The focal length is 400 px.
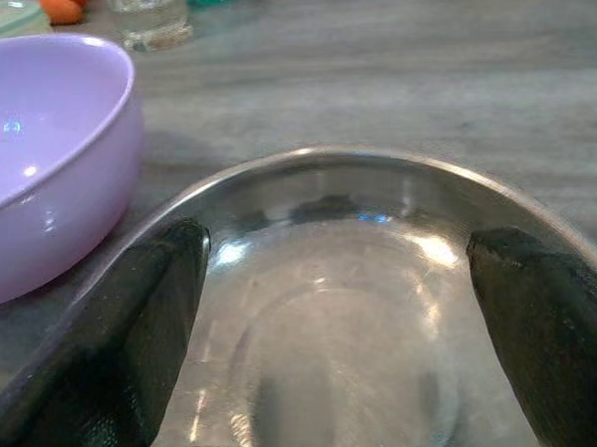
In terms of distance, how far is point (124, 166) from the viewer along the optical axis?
147 mm

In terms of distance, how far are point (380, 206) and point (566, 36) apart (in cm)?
19.7

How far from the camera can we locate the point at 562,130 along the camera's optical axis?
0.187 meters

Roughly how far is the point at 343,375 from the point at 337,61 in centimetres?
20.3

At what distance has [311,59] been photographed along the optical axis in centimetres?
26.3

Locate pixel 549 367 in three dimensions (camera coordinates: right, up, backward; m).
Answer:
(0.042, -0.024, -0.068)

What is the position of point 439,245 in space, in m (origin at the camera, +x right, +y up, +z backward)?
(0.050, -0.008, -0.145)

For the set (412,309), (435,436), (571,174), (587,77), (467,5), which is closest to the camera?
(435,436)

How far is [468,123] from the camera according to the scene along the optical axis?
19.7cm

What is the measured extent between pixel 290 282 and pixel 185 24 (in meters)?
0.268

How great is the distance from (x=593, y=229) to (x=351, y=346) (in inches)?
3.70

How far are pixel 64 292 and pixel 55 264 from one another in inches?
0.56

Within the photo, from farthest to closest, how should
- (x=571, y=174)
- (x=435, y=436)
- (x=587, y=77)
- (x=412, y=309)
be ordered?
(x=587, y=77) → (x=571, y=174) → (x=412, y=309) → (x=435, y=436)

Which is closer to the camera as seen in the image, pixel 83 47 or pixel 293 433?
pixel 293 433

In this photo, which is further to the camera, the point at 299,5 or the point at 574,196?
the point at 299,5

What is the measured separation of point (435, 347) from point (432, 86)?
0.512ft

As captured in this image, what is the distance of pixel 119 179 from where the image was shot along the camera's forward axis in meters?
0.146

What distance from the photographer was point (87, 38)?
17.7 centimetres

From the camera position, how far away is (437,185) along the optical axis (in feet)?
0.507

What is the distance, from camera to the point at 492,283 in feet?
0.289

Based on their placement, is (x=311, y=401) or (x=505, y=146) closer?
(x=311, y=401)

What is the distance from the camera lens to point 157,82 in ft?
0.857

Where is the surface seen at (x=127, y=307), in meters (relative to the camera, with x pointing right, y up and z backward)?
(-0.026, -0.013, -0.062)
